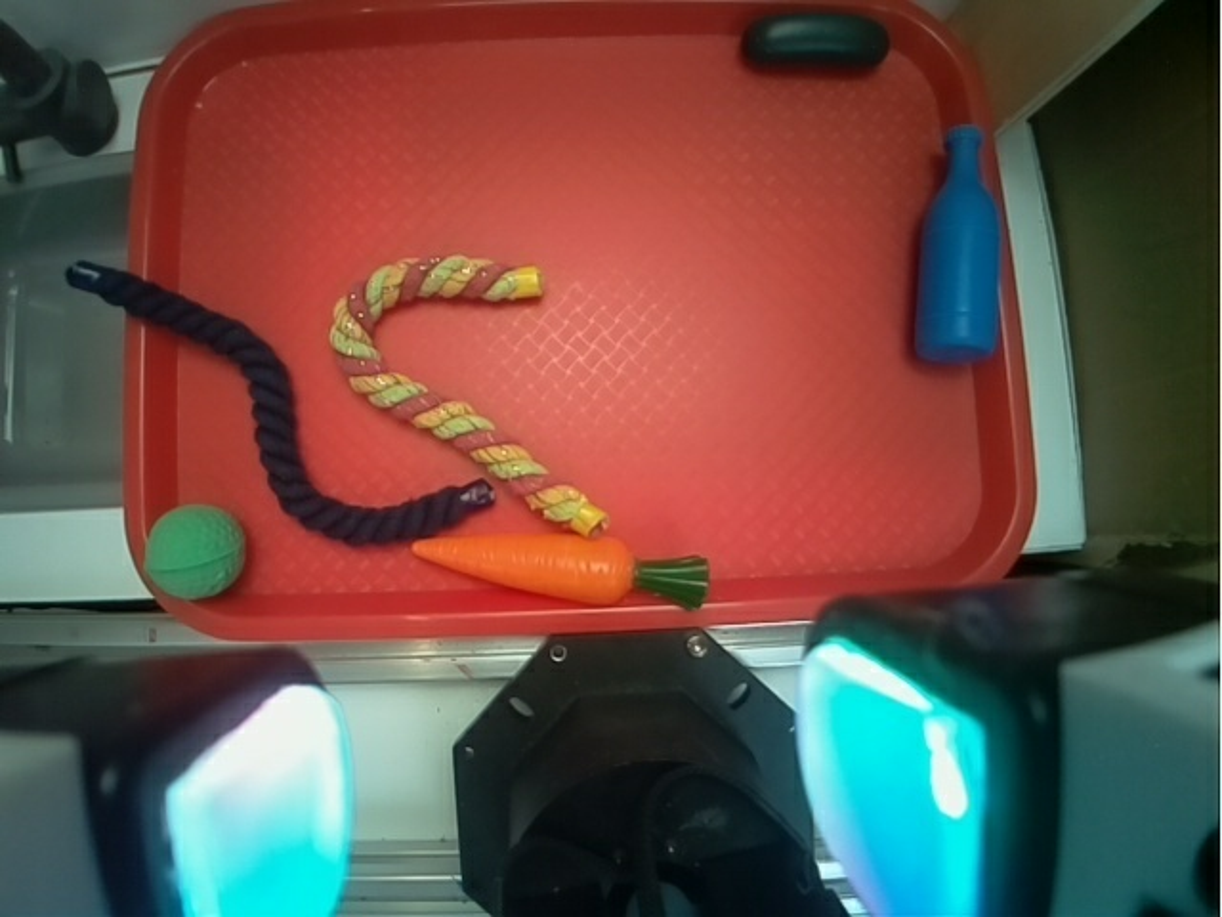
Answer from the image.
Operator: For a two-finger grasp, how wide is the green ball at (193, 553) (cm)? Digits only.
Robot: 4.2
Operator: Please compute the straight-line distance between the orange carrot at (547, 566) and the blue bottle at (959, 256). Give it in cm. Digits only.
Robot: 23.6
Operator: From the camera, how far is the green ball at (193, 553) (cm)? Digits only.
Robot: 26.7
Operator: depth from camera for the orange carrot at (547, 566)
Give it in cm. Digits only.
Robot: 27.5
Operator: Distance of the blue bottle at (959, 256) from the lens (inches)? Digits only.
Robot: 11.0
